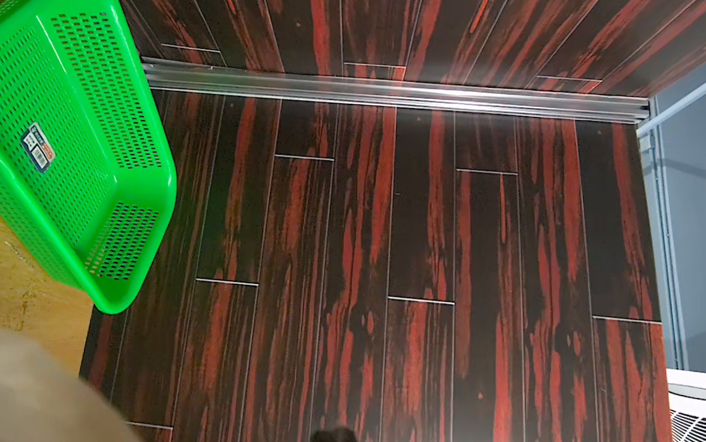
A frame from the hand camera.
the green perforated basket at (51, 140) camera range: 20.2 inches.
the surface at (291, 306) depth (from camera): 28.0 inches.
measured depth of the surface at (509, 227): 30.1 inches.
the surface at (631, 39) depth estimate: 25.1 inches.
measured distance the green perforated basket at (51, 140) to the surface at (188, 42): 11.3 inches.
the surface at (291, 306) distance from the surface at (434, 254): 10.4 inches.
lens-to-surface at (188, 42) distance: 27.5 inches.
